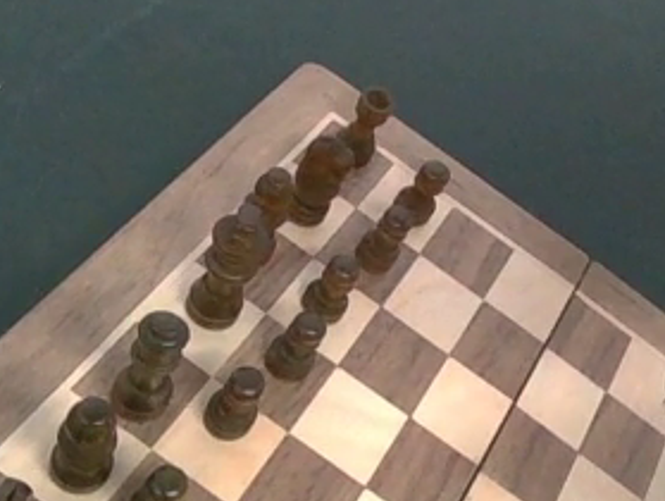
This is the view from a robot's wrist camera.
Comparing point (3,323) and point (101,425), the smaller distance from the camera belongs to point (101,425).
Between point (34,316) and point (289,239), the one closer to the camera is point (34,316).
Measured from the camera, the closer of point (616,82) and point (368,266) is point (368,266).
Point (70,110) lies at roughly 368 mm from the camera.
